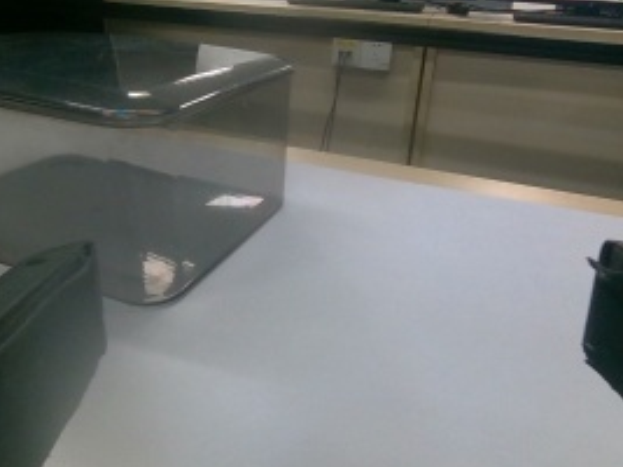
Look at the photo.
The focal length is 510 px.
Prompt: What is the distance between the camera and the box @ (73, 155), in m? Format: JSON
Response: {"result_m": 0.231}

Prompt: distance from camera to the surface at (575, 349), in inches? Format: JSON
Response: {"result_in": 9.9}

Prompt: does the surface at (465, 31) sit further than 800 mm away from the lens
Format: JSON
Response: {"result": true}

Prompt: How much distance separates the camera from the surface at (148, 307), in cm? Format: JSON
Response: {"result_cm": 26.0}

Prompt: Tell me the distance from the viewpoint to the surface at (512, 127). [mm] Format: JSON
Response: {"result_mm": 1452}

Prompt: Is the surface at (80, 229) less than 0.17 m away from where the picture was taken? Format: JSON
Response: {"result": false}

